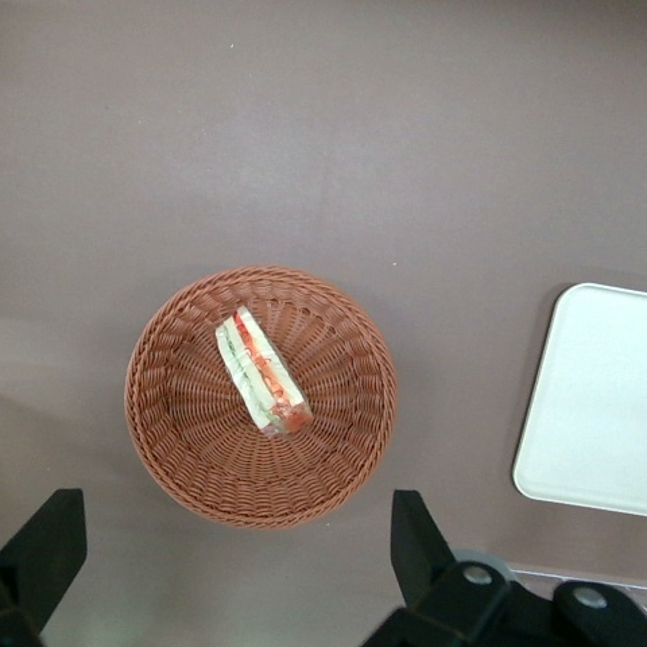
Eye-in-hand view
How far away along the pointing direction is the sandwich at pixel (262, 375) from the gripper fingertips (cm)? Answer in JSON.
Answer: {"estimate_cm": 34.5}
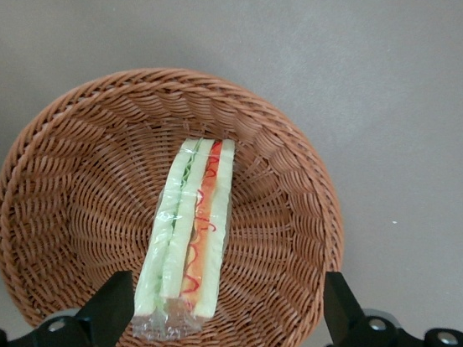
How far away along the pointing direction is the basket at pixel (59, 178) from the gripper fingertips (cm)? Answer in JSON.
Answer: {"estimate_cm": 13.6}
